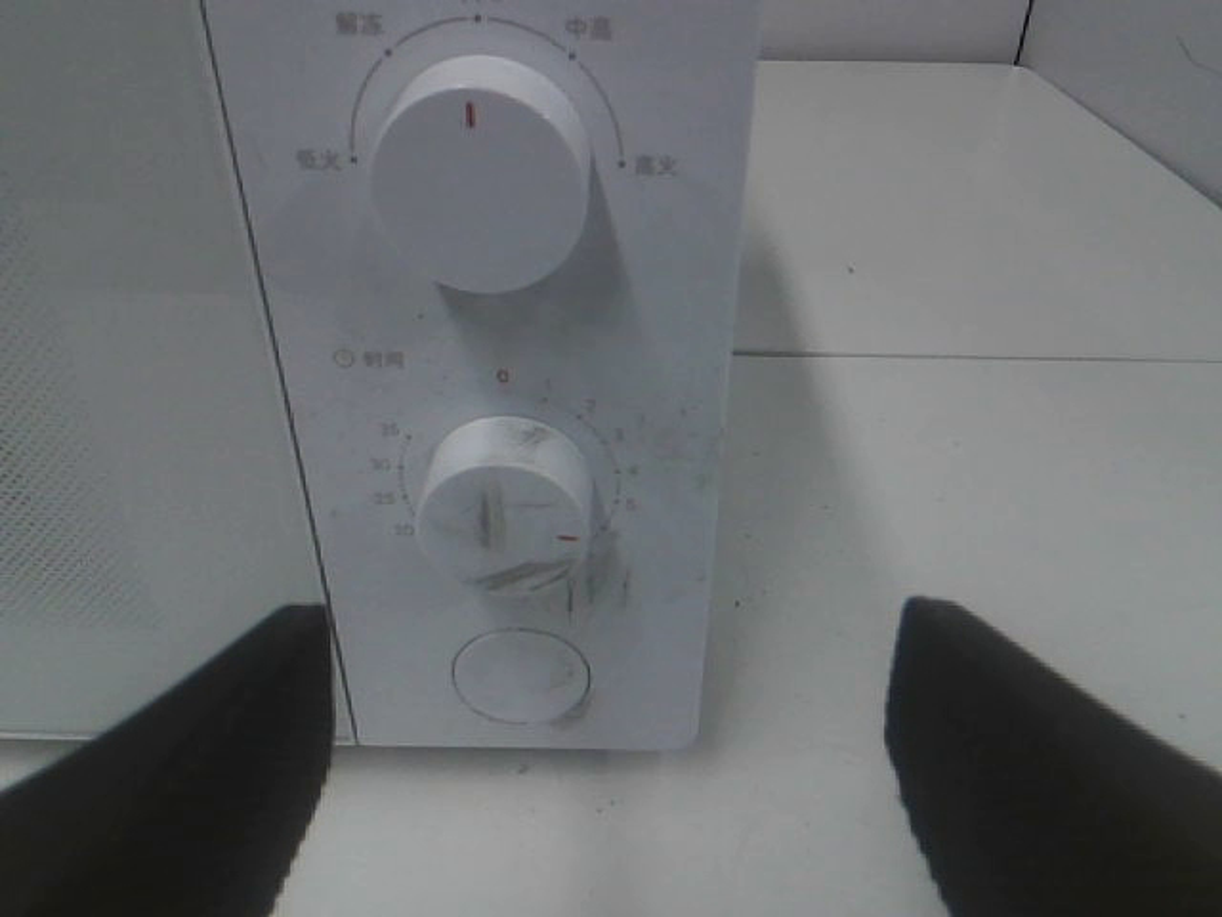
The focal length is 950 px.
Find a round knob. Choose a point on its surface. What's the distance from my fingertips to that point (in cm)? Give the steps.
Where the fingertips would meet: at (613, 669), depth ≈ 12.0 cm
Round knob: at (482, 157), depth ≈ 15.6 cm
Ahead = object depth - fingertip depth = 15.6 - 12.0 = 3.6 cm
Right of the fingertips ≈ -2.1 cm
Down from the fingertips ≈ -7.4 cm
Total distance = √(ahead² + right² + down²) = √(3.6² + (-2.1)² + (-7.4)²) = 8.5 cm
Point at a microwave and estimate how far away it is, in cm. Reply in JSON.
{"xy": [367, 281], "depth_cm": 18.7}
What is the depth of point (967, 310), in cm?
53.4
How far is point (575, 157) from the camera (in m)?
0.156
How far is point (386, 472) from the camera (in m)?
0.212
